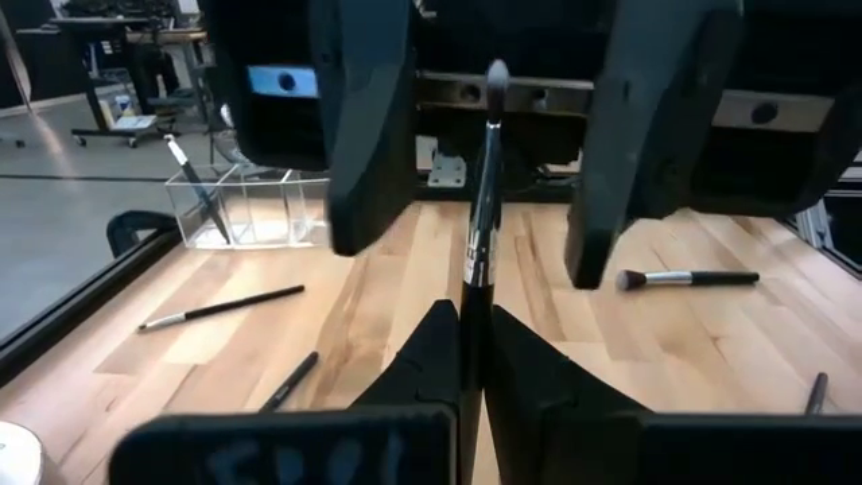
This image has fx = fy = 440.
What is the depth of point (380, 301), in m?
0.403
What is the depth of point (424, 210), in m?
0.570
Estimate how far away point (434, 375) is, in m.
0.068
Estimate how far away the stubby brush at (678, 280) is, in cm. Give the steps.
True span: about 13.9 cm
Opposite edges: (617, 280), (757, 280)
Apparent span = 757 - 617 = 140 px
Depth = focal length * true span / apparent span = 440 * 13.9 / 140 = 43.7 cm
